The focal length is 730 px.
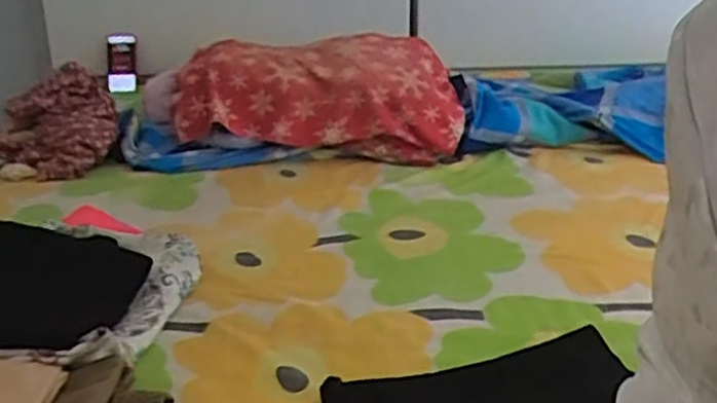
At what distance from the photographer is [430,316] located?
1.01 metres

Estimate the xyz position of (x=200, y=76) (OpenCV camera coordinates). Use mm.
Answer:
(-315, -250, 1462)

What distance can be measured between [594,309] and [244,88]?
0.83 metres

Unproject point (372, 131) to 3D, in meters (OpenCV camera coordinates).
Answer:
(0.029, -0.145, 1.511)

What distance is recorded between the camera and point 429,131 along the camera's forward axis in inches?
59.29

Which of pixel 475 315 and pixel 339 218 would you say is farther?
pixel 339 218

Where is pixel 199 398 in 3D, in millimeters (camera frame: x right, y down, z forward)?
(-183, 226, 841)

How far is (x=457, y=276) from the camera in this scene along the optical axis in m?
1.09

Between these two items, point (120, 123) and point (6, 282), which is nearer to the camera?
point (6, 282)

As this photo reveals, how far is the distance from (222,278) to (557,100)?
36.73 inches

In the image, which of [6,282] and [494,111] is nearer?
[6,282]

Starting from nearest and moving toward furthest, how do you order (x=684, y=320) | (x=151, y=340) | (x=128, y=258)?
(x=684, y=320) < (x=151, y=340) < (x=128, y=258)

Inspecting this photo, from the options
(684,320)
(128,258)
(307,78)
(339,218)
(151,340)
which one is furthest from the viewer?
(307,78)

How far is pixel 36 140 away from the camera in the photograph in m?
1.52

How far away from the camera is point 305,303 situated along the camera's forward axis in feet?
3.37

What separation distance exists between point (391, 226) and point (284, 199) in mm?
242

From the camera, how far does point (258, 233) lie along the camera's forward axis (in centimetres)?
123.4

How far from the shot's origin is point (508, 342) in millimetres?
906

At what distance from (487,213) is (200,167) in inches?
23.94

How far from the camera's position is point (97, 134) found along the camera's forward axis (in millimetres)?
1563

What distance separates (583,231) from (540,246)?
94 mm

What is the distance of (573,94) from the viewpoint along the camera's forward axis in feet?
5.70

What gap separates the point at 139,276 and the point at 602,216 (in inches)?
30.08
